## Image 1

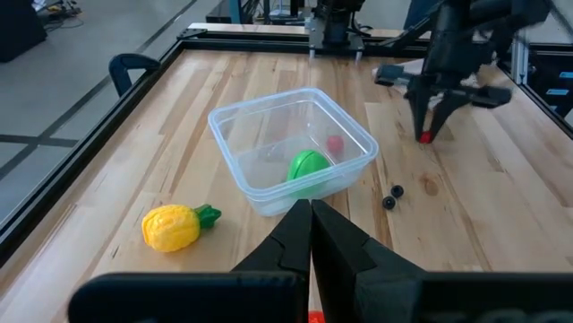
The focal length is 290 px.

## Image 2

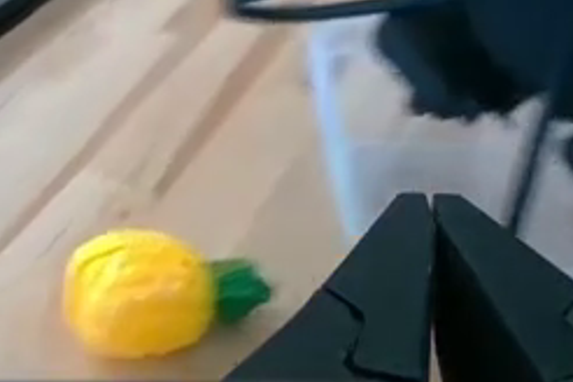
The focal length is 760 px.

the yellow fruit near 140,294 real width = 4.6 centimetres
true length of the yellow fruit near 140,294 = 8.1 centimetres
